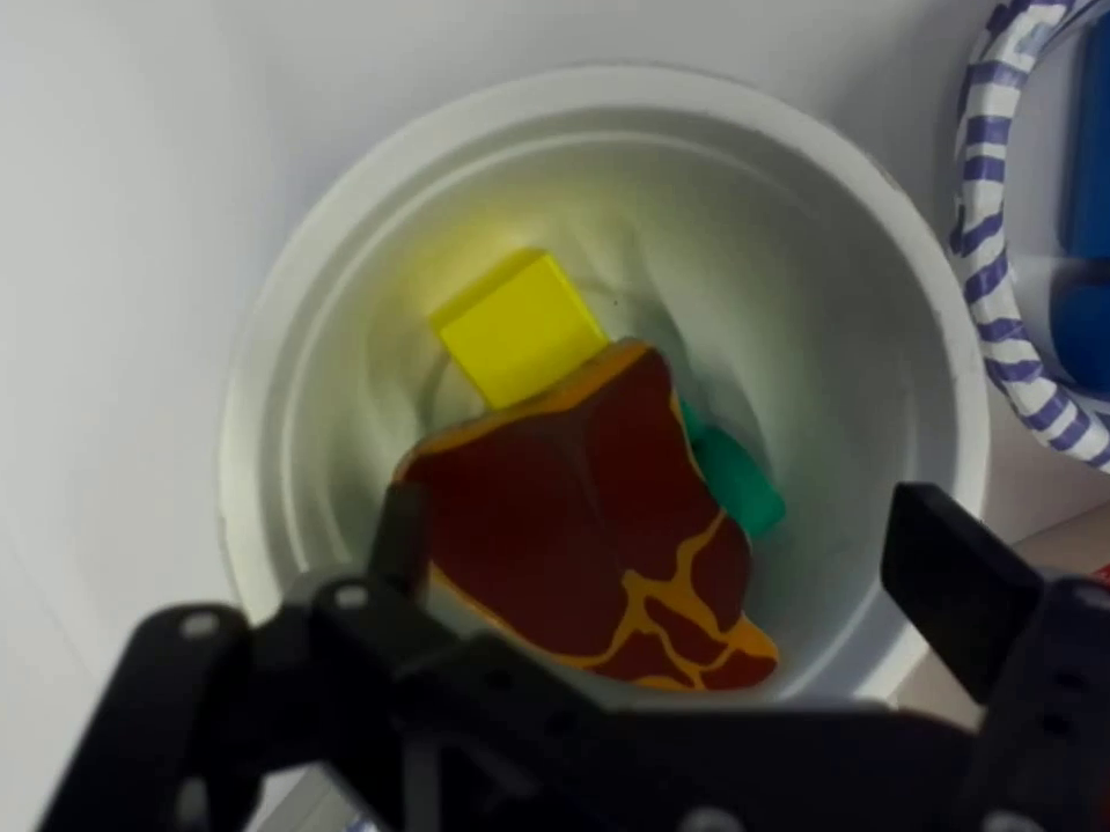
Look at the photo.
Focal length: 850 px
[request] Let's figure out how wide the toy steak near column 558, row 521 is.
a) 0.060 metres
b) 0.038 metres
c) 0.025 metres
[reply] a
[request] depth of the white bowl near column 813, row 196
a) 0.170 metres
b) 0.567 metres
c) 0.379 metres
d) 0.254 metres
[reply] a
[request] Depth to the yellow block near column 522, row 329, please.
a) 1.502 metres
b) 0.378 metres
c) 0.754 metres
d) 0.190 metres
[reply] d
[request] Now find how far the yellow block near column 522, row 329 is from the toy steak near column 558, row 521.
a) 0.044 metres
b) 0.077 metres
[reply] a
